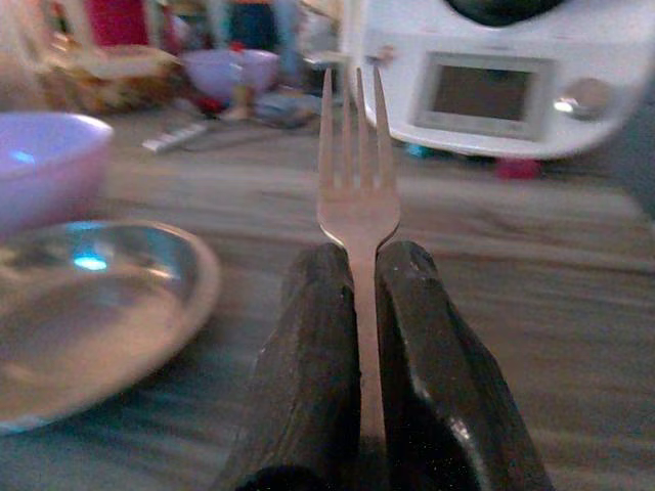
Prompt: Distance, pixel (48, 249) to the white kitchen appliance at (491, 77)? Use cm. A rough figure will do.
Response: 39

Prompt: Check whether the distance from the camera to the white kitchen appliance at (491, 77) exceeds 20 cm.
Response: Yes

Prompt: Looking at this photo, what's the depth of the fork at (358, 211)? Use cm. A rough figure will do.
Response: 12

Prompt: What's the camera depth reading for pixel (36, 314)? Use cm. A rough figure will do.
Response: 21

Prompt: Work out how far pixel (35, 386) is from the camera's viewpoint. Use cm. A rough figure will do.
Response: 17

